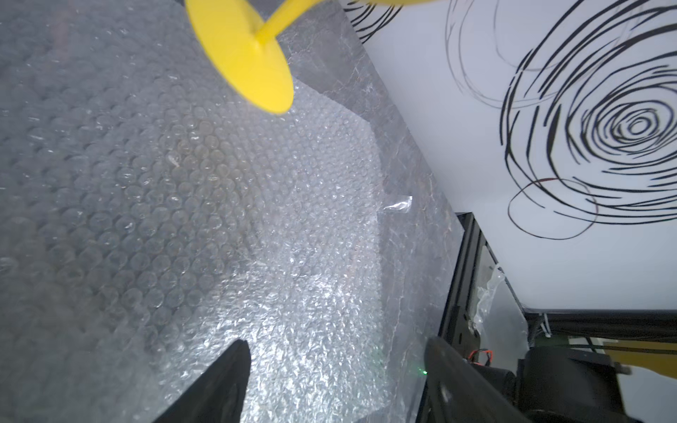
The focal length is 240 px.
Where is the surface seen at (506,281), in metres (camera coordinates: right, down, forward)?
(0.373, 0.140, 0.517)

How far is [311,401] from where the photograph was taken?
0.575ft

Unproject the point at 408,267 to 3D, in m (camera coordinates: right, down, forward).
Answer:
(0.090, 0.064, 0.297)

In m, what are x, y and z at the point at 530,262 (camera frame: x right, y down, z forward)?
(0.394, 0.093, 0.478)

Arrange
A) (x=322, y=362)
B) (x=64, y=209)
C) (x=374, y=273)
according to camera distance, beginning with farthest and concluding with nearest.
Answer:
(x=374, y=273) → (x=322, y=362) → (x=64, y=209)

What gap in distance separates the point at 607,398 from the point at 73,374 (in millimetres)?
379

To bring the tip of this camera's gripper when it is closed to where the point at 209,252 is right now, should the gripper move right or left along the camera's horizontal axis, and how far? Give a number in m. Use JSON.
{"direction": "left", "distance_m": 0.082}

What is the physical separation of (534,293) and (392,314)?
45.9 centimetres

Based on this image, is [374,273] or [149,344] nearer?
[149,344]

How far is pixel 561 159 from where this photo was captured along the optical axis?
1.192ft

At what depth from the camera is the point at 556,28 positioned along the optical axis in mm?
295

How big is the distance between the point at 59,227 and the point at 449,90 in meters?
0.46

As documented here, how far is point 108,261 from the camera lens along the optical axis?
0.399 ft

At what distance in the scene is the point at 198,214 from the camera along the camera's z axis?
0.15 meters

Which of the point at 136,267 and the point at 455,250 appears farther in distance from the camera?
the point at 455,250

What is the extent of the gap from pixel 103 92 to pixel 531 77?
466 millimetres

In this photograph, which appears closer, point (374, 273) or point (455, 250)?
point (374, 273)

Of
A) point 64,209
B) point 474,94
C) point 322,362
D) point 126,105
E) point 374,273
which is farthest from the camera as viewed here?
point 474,94

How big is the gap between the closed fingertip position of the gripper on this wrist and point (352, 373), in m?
0.14

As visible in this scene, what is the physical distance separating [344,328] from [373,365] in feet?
0.16

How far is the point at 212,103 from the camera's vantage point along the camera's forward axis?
175 millimetres

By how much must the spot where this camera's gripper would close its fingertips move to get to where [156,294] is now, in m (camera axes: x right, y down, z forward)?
(-0.100, -0.008, 0.036)

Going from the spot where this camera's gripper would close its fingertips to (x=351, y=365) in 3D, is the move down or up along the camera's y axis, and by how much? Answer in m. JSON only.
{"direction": "down", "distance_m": 0.074}

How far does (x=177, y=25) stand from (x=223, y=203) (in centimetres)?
12.8

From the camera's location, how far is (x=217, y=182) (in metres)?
0.17

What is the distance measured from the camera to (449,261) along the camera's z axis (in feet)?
1.24

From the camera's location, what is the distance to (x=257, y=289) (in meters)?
0.17
